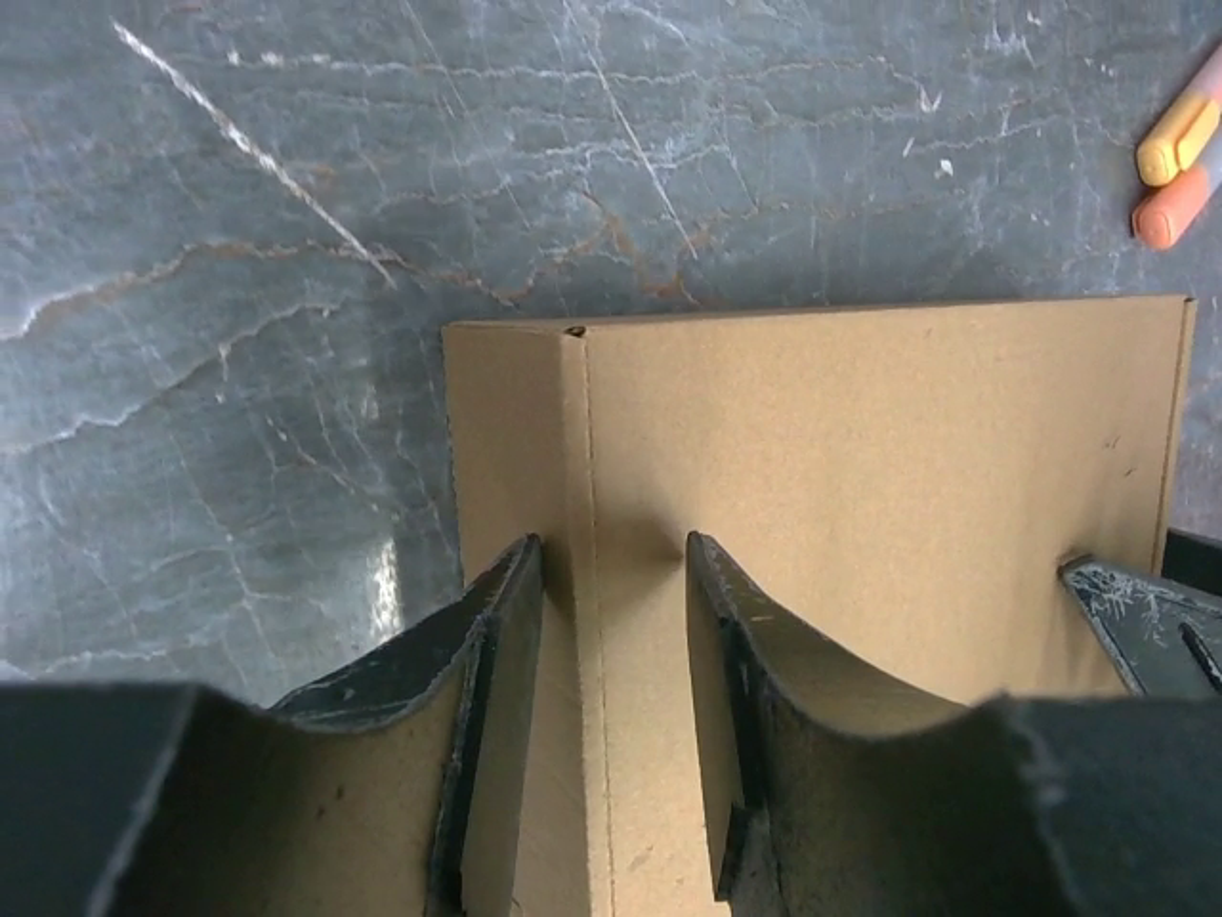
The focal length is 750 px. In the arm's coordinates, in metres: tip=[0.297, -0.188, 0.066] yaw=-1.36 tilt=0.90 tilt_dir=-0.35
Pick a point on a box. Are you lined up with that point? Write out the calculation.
Box: at (902, 467)
Going straight down, the gripper lands at: (613, 554)
Gap right in the image ≈ 0.088 m
Gap up in the image ≈ 0.009 m
Image right, in the arm's axes = (cos(yaw), sin(yaw)) = (cos(-1.36), sin(-1.36)) = (0.209, -0.978)
Image up, in the arm's axes = (-sin(yaw), cos(yaw)) = (0.978, 0.209)
Move = gap right × image right + gap up × image up = 0.088 × (0.209, -0.978) + 0.009 × (0.978, 0.209) = (0.027, -0.084) m
Goal = tip + move = (0.297, -0.188) + (0.027, -0.084) = (0.324, -0.272) m
Length of the move = √(0.027² + (-0.084)²) = 0.088 m
Lined up (within 0.02 m)? 0.088 ≥ 0.02, so no
